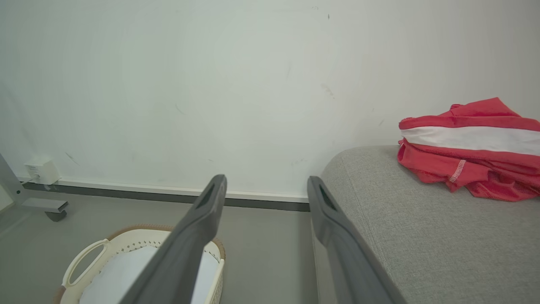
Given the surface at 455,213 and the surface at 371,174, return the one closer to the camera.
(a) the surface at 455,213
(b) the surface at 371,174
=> (a) the surface at 455,213
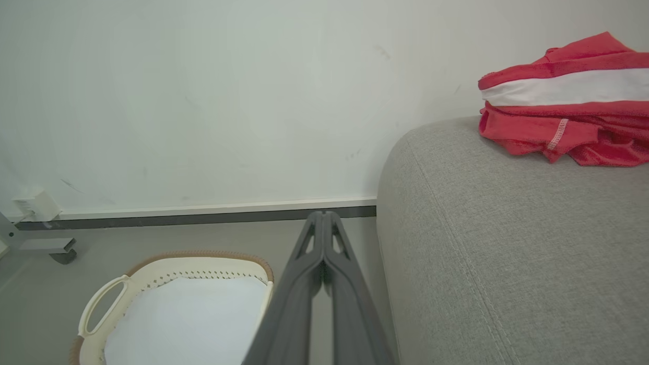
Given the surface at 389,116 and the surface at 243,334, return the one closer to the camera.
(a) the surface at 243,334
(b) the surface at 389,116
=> (a) the surface at 243,334
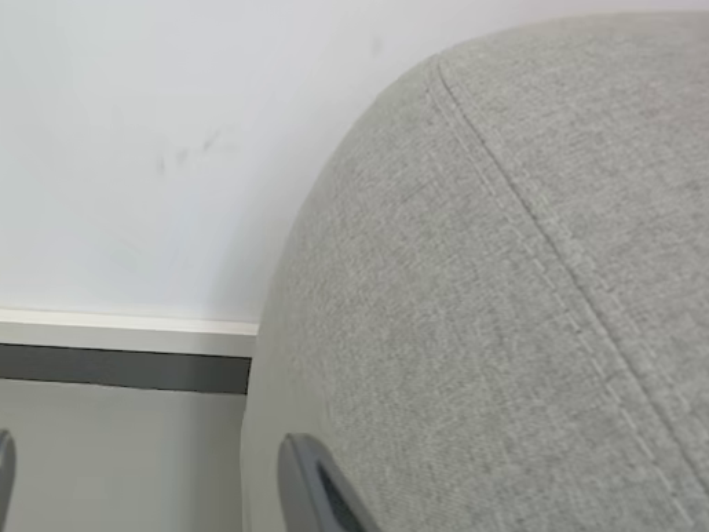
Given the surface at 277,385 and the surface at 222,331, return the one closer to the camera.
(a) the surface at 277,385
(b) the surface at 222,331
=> (a) the surface at 277,385
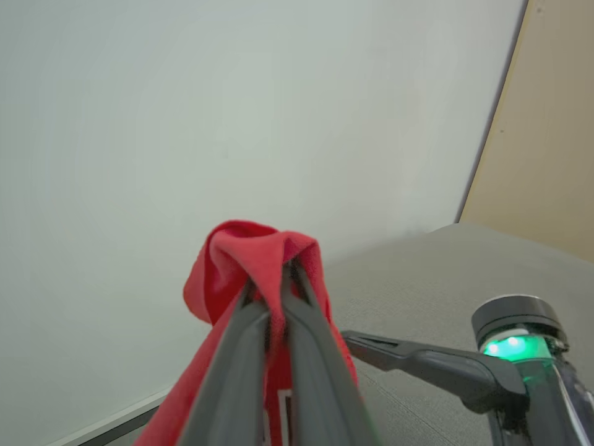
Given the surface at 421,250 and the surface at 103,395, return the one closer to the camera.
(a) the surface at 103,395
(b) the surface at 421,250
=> (a) the surface at 103,395
